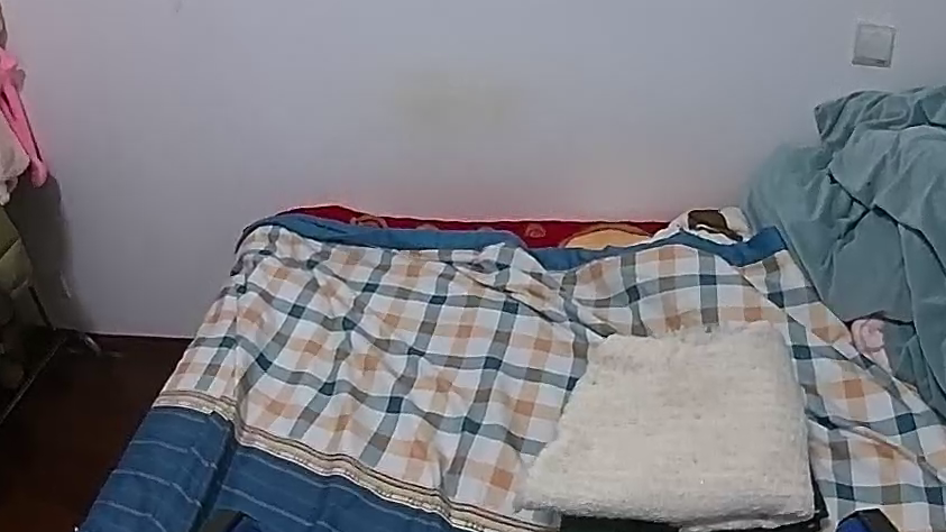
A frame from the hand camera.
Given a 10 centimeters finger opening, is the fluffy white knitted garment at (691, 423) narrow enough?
no
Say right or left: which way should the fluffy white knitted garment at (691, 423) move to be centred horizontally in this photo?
left
